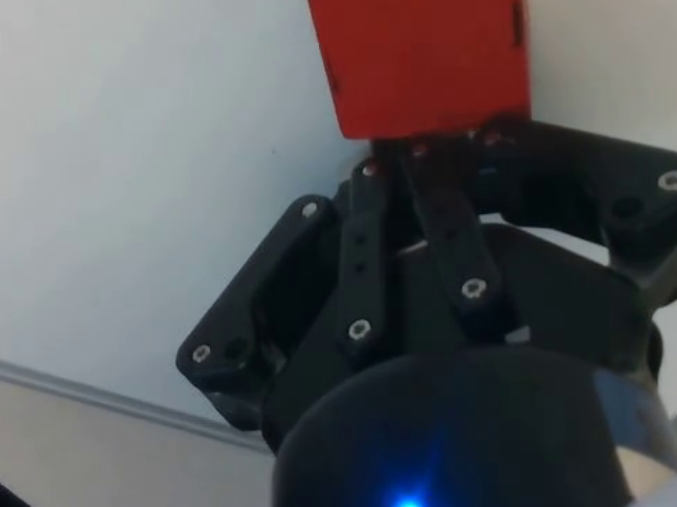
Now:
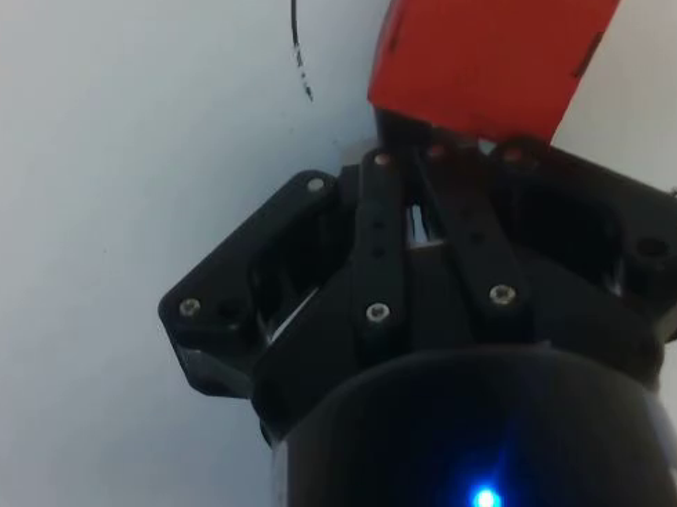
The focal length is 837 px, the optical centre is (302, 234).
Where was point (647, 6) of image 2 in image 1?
out of view
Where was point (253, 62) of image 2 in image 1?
out of view
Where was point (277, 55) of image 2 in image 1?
out of view
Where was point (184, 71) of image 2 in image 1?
out of view
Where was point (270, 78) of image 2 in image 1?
out of view
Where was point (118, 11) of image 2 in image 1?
out of view
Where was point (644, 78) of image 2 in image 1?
out of view
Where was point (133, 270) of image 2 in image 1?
out of view
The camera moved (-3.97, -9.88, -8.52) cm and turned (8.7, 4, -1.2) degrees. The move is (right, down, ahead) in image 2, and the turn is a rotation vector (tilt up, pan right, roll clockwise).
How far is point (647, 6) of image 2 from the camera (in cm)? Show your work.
Match in image 1: out of view, so can't triangulate
Estimated depth ≈ 25.1 cm
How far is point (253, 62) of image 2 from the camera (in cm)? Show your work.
Match in image 1: out of view, so can't triangulate
Estimated depth ≈ 27.9 cm
